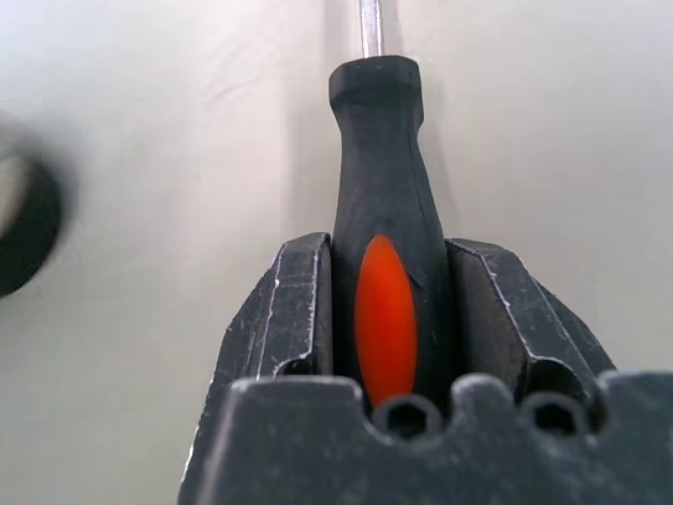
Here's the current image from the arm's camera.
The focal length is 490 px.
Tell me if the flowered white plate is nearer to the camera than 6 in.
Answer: Can't see any flowered white plate.
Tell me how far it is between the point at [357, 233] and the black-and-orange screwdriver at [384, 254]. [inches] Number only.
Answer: 0.3
